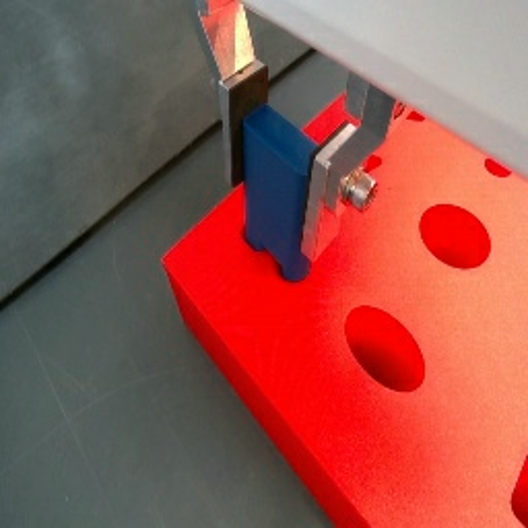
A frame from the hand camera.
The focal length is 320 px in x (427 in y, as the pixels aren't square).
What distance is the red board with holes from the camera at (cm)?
About 17.5 centimetres.
